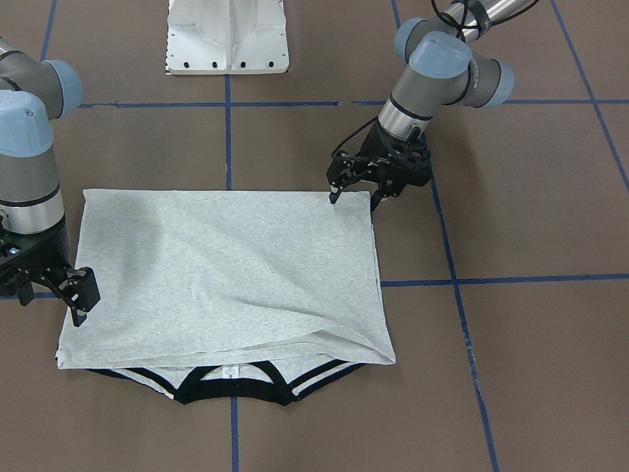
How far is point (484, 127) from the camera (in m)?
1.01
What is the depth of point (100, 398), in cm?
75.3
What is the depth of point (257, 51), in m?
1.04
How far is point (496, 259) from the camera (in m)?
0.88
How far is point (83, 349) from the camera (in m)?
0.76
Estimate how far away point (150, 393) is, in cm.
75.7
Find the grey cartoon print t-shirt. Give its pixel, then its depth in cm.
(207, 296), 80.9 cm
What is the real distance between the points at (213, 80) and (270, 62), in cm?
12.8
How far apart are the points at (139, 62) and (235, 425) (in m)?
0.75
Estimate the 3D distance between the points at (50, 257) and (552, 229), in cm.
87.7
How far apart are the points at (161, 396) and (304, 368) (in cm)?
23.0
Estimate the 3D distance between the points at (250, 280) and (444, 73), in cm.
44.6
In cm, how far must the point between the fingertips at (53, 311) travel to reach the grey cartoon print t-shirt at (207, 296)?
23.9
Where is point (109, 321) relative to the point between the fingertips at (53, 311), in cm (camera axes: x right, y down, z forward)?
5.2, 3.3, 9.1
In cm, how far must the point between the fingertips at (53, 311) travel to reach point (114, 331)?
11.3
